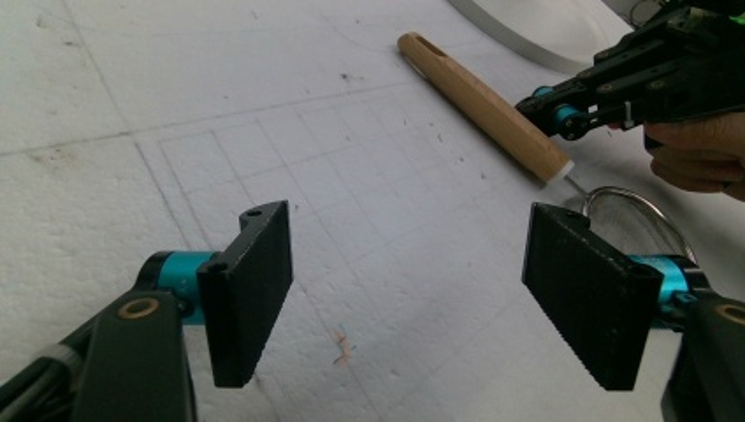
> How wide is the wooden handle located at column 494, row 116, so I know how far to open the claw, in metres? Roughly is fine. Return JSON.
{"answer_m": 0.02}
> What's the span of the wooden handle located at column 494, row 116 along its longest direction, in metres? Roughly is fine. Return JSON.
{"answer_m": 0.12}
